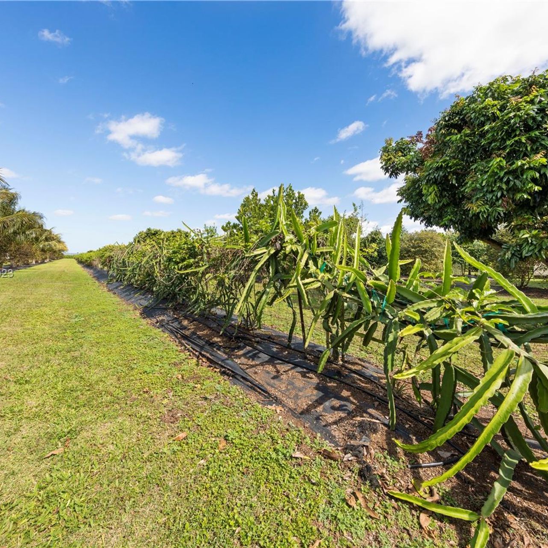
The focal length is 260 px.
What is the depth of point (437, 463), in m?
1.507
